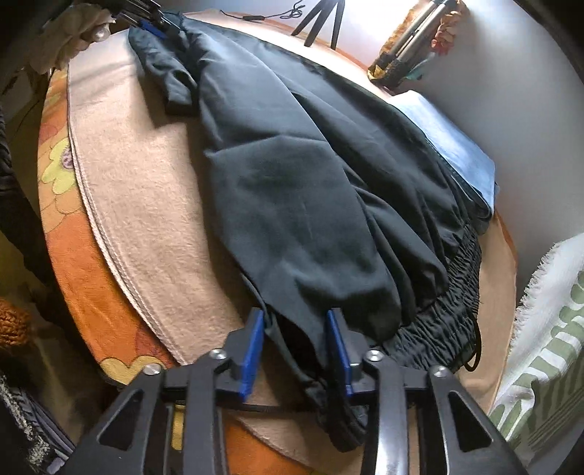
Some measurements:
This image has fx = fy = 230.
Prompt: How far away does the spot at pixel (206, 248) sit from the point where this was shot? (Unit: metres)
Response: 0.120 m

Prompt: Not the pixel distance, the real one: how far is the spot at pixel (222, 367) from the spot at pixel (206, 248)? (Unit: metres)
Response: 0.069 m

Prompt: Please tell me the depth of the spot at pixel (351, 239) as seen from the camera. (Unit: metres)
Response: 0.127 m

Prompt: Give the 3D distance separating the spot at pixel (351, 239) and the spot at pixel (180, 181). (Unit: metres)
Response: 0.112 m

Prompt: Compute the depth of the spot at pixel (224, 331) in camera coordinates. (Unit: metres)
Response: 0.109 m

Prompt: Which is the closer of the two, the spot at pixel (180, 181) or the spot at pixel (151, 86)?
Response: the spot at pixel (180, 181)

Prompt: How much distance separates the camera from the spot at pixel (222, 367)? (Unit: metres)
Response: 0.070 m

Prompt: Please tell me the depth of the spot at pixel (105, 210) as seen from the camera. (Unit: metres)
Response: 0.102 m

